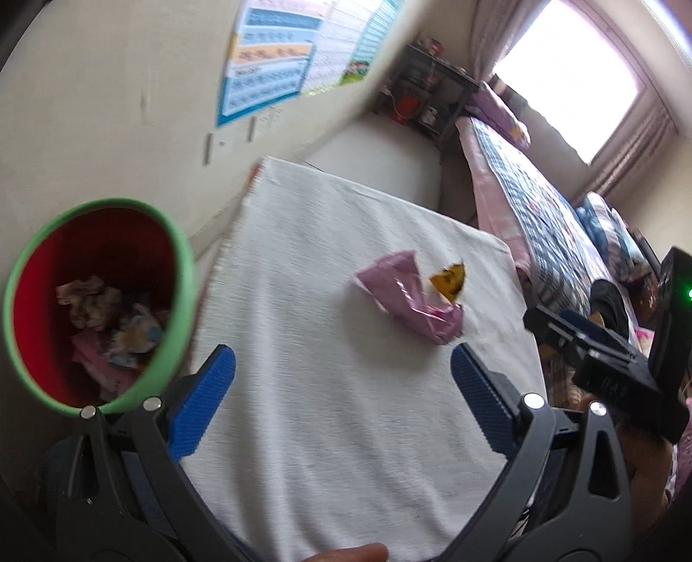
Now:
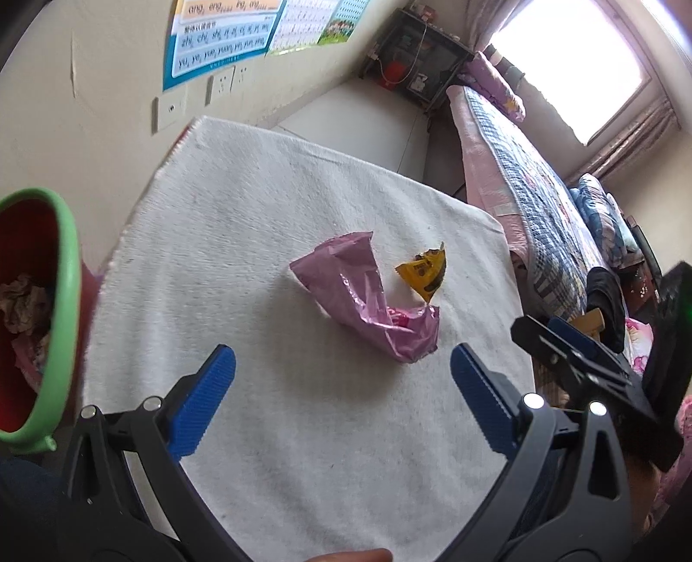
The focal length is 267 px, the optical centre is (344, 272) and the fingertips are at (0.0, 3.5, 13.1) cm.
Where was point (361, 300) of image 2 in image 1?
[410, 297]
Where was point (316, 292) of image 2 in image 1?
[377, 293]
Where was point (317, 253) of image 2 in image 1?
[377, 264]
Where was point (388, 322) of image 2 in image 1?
[429, 313]
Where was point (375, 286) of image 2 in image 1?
[419, 288]
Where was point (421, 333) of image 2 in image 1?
[451, 323]
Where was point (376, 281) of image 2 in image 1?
[419, 285]
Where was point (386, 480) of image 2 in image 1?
[432, 436]
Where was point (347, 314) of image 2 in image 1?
[401, 307]
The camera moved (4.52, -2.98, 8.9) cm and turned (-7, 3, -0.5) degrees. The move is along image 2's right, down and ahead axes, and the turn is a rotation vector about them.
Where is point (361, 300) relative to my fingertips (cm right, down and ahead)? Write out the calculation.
In image 1: (410, 297)
Lens distortion: small
With the camera's turn undone = (410, 297) rotated by (7, -3, 0.5) degrees = (395, 265)
Parallax in y = 265 − 300 = -35 px
Pixels from centre = 265 − 272 = -7 px
Depth = (focal length × move down − pixels from centre × move ahead) ÷ parallax = (267 × (-2.98) − (-7) × 8.9) ÷ (-35) = (-795.66 − (-62.3)) ÷ (-35) = -733.36 ÷ (-35) = 21.0 cm
Right of the camera = (x − centre x) × depth ÷ focal length = (361 − 344) × 21.0 ÷ 267 = 1.3 cm
Down from the camera = (y − centre y) × depth ÷ focal length = (300 − 272) × 21.0 ÷ 267 = 2.2 cm
Offset = (right, down, depth) − fingertips = (1.3, 2.2, 21.0) − (0.0, 3.5, 13.1) = (1.3, -1.3, 7.9) cm
Would closing now pinch that exact spot? no
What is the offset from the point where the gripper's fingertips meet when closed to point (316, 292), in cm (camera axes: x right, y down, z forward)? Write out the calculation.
In image 1: (377, 293)
Lens distortion: small
With the camera's turn undone = (377, 293) rotated by (7, -3, 0.5) degrees = (363, 261)
Parallax in x = 363 − 316 = 47 px
Pixels from centre = 363 − 344 = 19 px
Depth = (focal length × move right − pixels from centre × move ahead) ÷ parallax = (267 × 4.52 − 19 × 8.9) ÷ 47 = (1206.84 − 169.1) ÷ 47 = 1037.74 ÷ 47 = 22.1 cm
Right of the camera = (x − centre x) × depth ÷ focal length = (316 − 344) × 22.1 ÷ 267 = -2.3 cm
Down from the camera = (y − centre y) × depth ÷ focal length = (292 − 272) × 22.1 ÷ 267 = 1.7 cm
Offset = (right, down, depth) − fingertips = (-2.3, 1.7, 22.1) − (0.0, 3.5, 13.1) = (-2.3, -1.8, 9.0) cm
Would closing now pinch that exact spot? no
